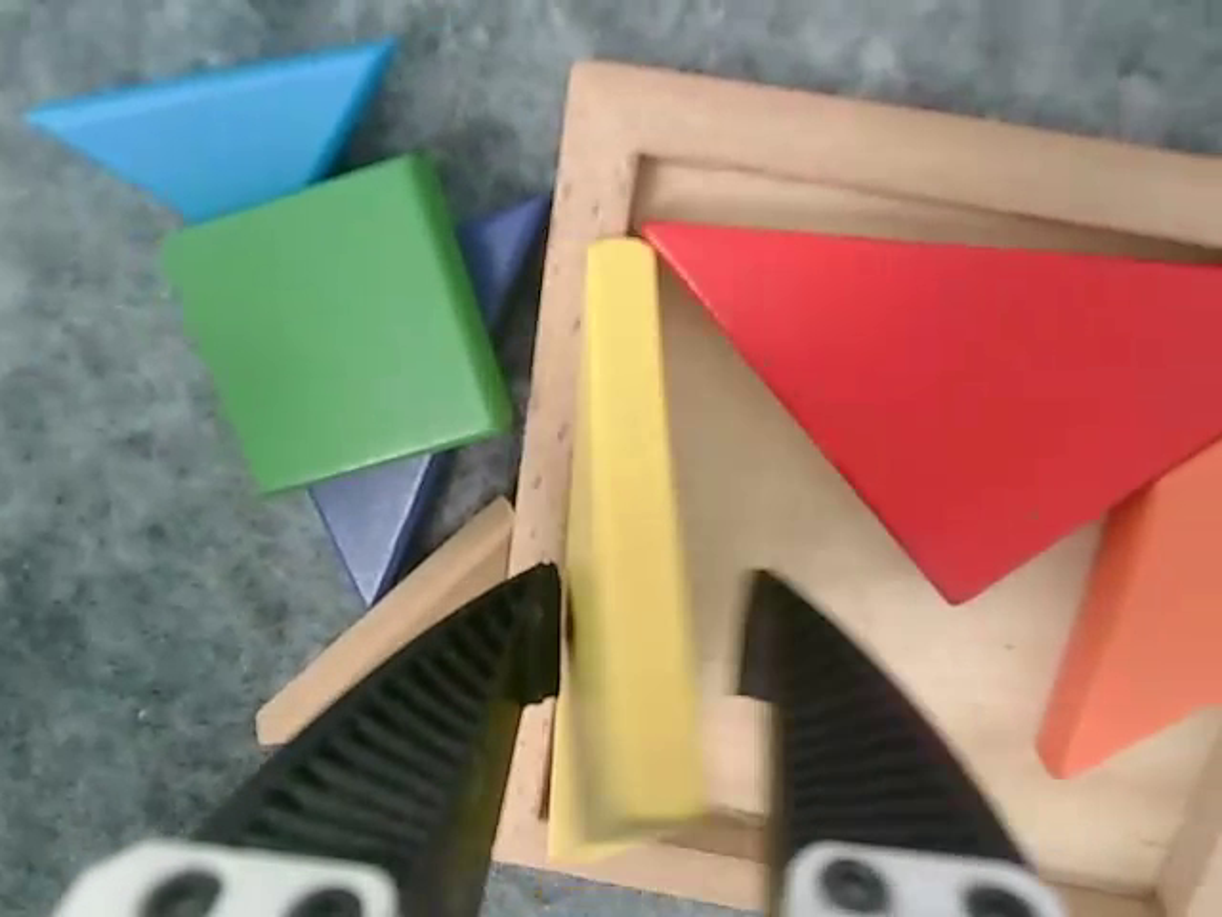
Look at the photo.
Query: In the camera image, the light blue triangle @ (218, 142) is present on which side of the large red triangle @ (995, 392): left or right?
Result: left
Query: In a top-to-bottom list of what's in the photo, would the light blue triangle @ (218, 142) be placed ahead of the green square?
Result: yes
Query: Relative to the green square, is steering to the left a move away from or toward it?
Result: toward
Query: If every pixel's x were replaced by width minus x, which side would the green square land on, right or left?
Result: right
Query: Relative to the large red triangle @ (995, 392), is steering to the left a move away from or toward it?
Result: away from
